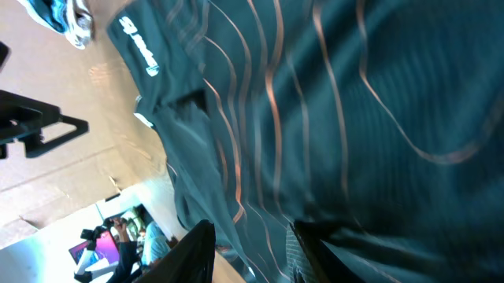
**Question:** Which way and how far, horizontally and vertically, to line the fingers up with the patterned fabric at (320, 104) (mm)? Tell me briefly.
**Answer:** Correction is 24 mm to the right and 46 mm up.

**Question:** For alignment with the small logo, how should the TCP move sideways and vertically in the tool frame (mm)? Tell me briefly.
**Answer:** Approximately 105 mm to the left and 67 mm up.

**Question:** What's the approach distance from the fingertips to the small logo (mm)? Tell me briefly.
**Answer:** I'd say 168 mm.

